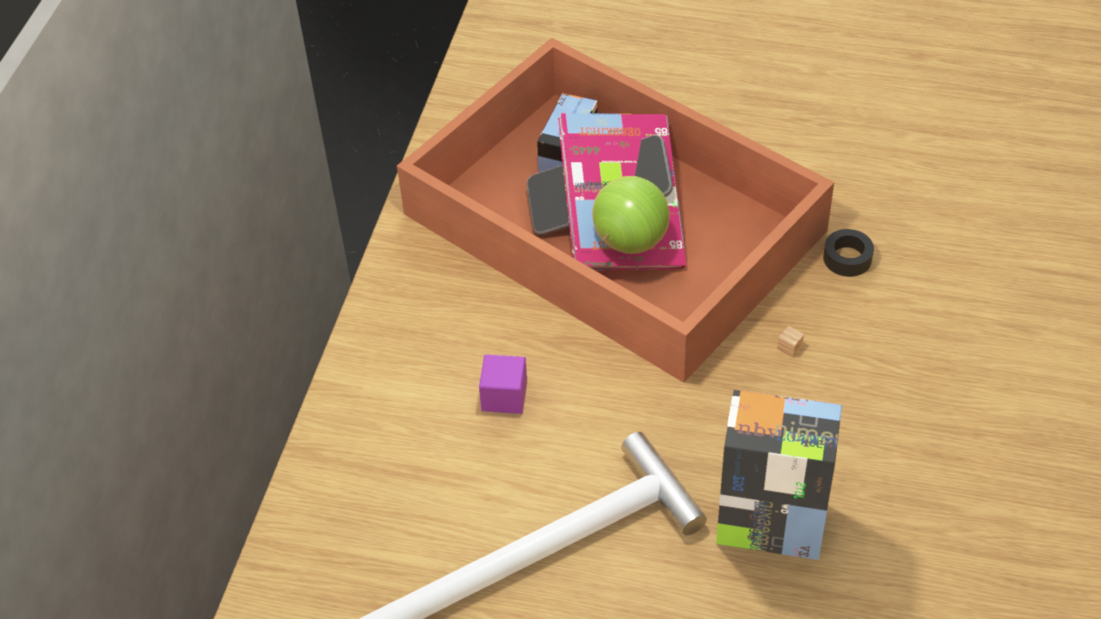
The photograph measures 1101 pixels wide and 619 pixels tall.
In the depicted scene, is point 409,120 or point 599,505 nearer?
point 599,505

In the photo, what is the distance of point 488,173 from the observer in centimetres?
181.5

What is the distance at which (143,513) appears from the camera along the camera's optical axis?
6.730ft

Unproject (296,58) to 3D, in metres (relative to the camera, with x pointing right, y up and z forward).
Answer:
(-0.366, 0.362, 2.338)

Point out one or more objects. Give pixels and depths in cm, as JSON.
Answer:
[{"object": "box", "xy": [777, 474], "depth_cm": 139.3}, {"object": "hammer", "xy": [561, 534], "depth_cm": 148.3}]

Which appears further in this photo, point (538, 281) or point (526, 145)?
point (526, 145)

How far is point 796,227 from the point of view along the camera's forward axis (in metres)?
1.661

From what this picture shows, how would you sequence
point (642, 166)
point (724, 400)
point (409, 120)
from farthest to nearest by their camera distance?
point (409, 120) → point (642, 166) → point (724, 400)

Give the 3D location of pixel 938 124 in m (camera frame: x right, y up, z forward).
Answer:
(0.440, 0.211, 1.845)

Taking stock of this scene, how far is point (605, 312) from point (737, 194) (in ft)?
0.808

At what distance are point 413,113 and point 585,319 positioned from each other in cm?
166.4

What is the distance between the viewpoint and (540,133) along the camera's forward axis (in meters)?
1.853

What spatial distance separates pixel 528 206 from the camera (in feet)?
5.837

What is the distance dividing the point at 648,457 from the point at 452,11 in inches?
82.46

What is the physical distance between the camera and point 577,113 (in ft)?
5.903

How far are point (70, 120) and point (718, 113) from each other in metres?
0.717

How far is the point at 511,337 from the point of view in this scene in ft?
5.462

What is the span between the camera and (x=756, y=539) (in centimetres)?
147.7
